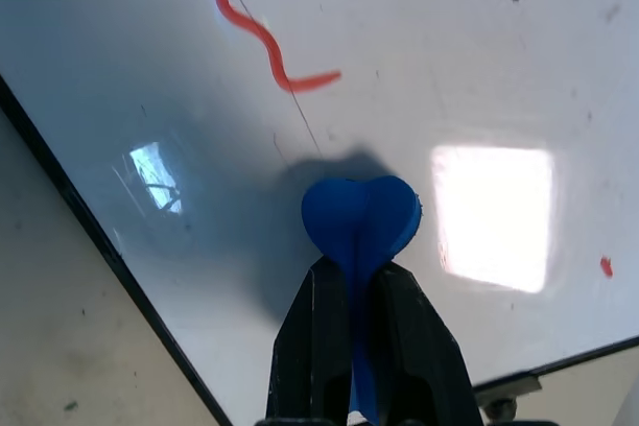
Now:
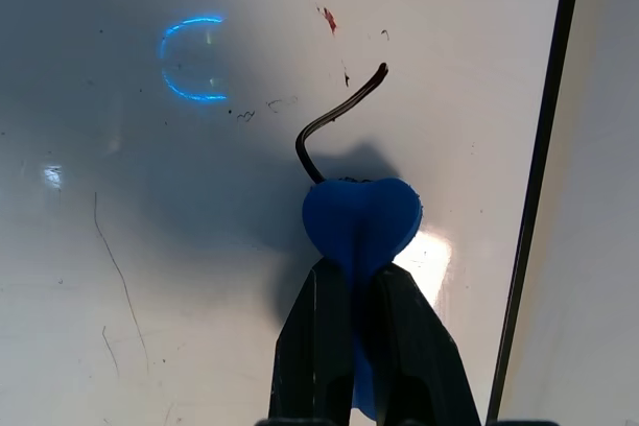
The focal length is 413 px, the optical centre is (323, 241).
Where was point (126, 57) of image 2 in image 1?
out of view
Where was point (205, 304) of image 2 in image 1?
[377, 60]
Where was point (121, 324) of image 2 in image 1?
[285, 115]
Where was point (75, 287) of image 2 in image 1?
[223, 75]
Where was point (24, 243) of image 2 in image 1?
[156, 28]
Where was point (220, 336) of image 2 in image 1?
[405, 104]
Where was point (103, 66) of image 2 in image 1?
out of view
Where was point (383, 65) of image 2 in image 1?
out of view
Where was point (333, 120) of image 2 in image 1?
out of view
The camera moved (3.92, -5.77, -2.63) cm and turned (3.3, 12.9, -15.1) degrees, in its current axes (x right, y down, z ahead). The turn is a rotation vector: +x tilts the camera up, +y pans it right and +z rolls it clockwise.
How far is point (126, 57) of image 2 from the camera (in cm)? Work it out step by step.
Same point in image 1: out of view, so can't triangulate
Depth ≈ 10.5 cm
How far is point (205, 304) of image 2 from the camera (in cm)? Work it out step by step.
Same point in image 1: (377, 60)
Lens distortion: small
With the camera's turn undone = (377, 60) rotated by (-3.3, -12.9, 15.1) degrees = (325, 98)
Disparity in y = 98 - 304 = -206 px
Pixels from centre = 98 - 241 = -143 px
Depth = (focal length × move down - pixels from centre × move ahead) / disparity = (413 × (-5.77) - (-143) × (-2.63)) / (-206) = (-2383.01 - 376.09) / (-206) = -2759.1 / (-206) = 13.4 cm
